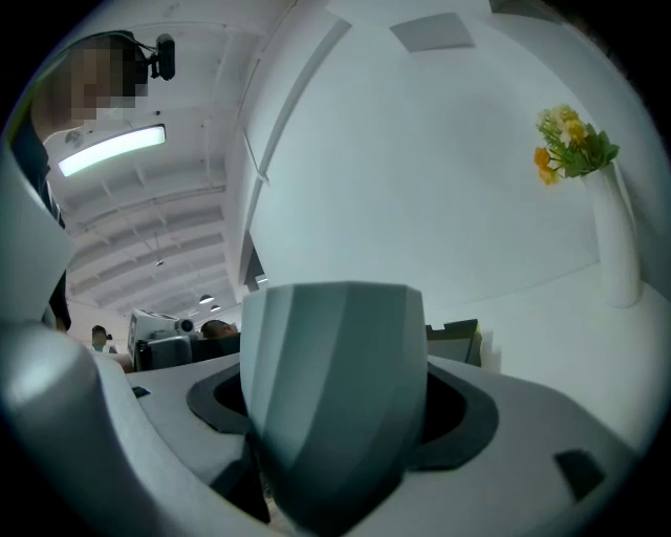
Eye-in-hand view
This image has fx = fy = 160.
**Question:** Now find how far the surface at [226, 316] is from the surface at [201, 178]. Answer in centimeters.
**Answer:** 530.6cm

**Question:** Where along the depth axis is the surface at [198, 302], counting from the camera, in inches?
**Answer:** 185.6in

